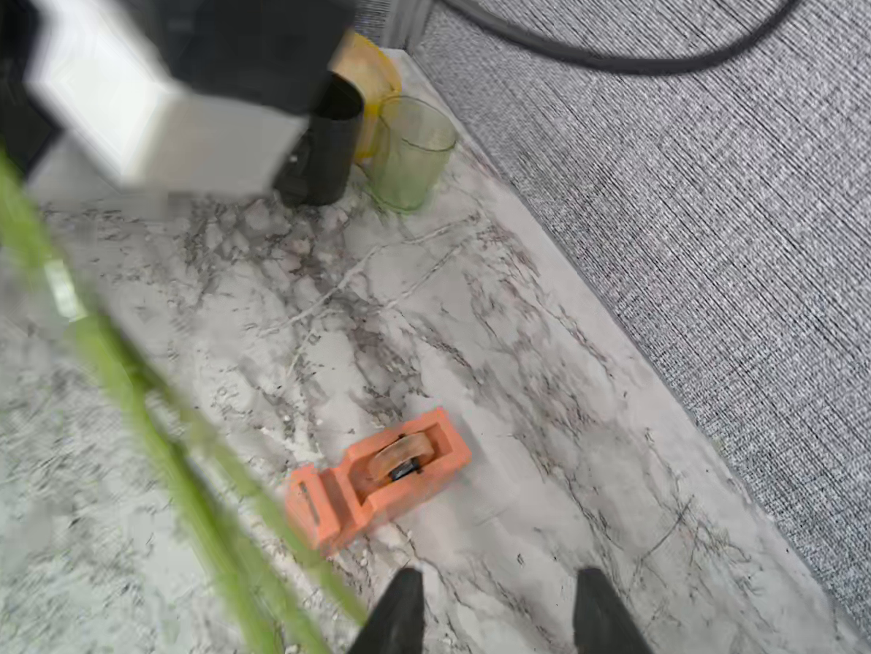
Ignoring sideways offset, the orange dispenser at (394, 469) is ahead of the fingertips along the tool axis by 18.6 centimetres.
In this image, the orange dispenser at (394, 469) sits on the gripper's left.
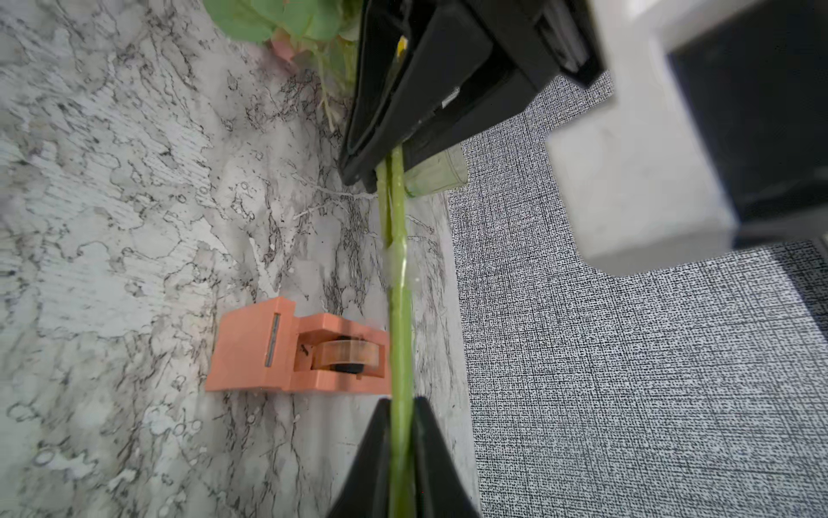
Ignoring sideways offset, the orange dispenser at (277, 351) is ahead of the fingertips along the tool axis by 5.4 centimetres.
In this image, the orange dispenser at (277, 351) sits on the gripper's left.
